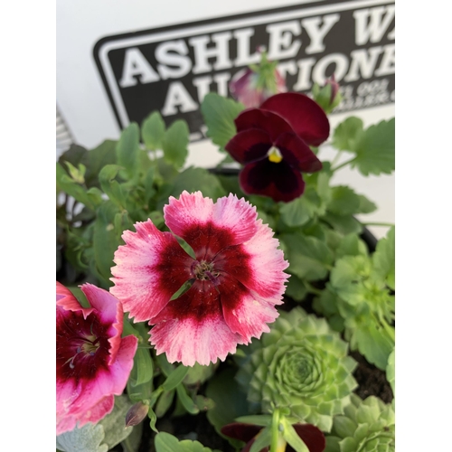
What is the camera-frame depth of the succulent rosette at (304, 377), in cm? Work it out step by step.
Edges: (250, 345), (351, 394)
Physical size parallel to the image plane: about 3.8 cm
Apparent size = sqrt((351 - 250)^2 + (394 - 345)^2) = 112 px
Focal length: about 380 px
Distance = focal length * physical size / apparent size = 380 * 3.8 / 112 = 12.9 cm
